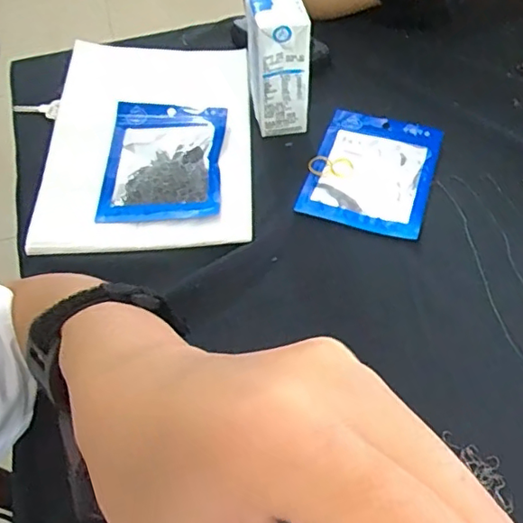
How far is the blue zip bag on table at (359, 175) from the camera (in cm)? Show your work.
Edges: (309, 162), (429, 191)
True size ≈ 10.5 cm
Apparent size = √((429 - 309)² + (191 - 162)²) = 123 px
Focal length ≈ 570 px
Distance = focal length · true size / apparent size = 570 · 10.5 / 123 = 48.7 cm
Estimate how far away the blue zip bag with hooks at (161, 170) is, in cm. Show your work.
Edges: (103, 174), (220, 174)
True size ≈ 10.0 cm
Apparent size = 220 - 103 = 117 px
Distance = focal length · true size / apparent size = 570 · 10.0 / 117 = 48.7 cm
